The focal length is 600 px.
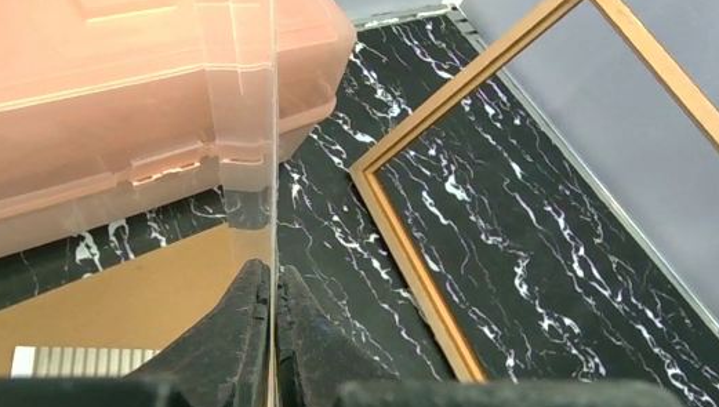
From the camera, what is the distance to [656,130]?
91.1 cm

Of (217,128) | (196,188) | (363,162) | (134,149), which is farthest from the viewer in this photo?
(363,162)

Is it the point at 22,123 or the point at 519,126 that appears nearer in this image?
the point at 22,123

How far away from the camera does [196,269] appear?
0.593 meters

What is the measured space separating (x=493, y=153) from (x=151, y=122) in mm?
552

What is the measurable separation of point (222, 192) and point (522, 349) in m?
0.390

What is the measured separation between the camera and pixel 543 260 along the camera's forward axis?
2.677 feet

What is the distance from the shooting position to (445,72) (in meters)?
0.948

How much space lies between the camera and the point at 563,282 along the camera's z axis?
31.84 inches

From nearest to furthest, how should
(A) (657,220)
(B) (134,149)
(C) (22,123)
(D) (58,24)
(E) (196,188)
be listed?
(C) (22,123) → (D) (58,24) → (B) (134,149) → (E) (196,188) → (A) (657,220)

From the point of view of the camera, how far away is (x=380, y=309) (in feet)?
2.188

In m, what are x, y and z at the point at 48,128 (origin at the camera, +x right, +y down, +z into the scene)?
(-0.225, -0.054, 0.407)

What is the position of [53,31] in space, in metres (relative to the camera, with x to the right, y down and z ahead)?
(-0.231, -0.130, 0.422)

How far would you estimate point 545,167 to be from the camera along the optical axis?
92.7 centimetres

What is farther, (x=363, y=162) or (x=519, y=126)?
(x=519, y=126)

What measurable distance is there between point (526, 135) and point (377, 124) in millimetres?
264

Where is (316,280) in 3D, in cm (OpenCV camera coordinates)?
(-4.8, 8.4, 65.1)

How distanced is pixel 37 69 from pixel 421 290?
0.458m

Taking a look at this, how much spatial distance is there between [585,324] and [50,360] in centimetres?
62.1

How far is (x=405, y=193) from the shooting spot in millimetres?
776

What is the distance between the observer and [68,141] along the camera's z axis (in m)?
0.427

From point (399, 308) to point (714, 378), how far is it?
1.477 feet

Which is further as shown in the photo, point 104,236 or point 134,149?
point 104,236
